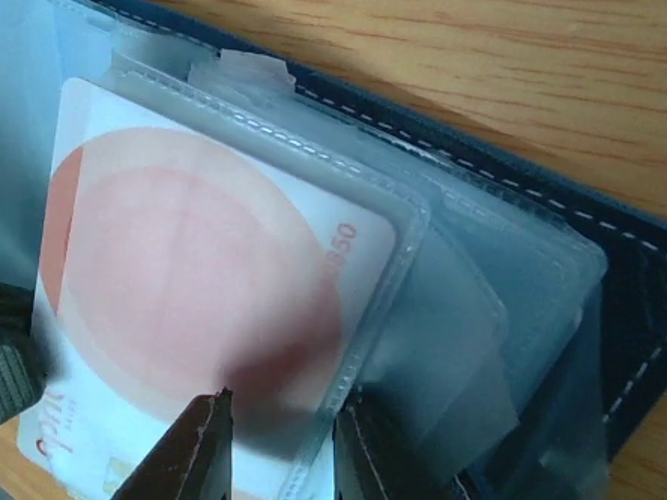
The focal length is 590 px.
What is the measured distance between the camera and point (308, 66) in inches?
3.42

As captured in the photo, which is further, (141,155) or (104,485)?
(104,485)

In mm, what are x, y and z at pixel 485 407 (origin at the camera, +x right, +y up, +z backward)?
(21, -22, -84)

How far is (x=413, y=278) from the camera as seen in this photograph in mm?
81

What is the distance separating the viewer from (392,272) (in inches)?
3.17

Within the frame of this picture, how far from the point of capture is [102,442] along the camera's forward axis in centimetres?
11.2

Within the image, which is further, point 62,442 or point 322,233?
point 62,442

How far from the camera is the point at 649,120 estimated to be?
0.069 meters

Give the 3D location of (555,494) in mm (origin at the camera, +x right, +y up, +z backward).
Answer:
(31, -34, -87)

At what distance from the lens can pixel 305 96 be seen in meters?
0.086

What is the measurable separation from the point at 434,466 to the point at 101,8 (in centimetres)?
9.2

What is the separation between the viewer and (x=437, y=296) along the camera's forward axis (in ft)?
0.265

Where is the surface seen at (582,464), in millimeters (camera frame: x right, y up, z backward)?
(33, -29, -84)

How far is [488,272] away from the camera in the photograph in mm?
78

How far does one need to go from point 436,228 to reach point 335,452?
3.7cm

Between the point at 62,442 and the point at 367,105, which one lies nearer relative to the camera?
the point at 367,105

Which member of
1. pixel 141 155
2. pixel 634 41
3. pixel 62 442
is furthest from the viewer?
pixel 62 442

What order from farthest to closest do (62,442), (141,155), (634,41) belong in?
(62,442)
(141,155)
(634,41)

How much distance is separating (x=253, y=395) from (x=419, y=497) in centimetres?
3.9

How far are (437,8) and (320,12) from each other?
1.7 cm

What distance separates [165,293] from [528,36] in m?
0.065

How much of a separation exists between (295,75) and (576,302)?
1.93 inches

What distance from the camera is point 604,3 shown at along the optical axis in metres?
0.067
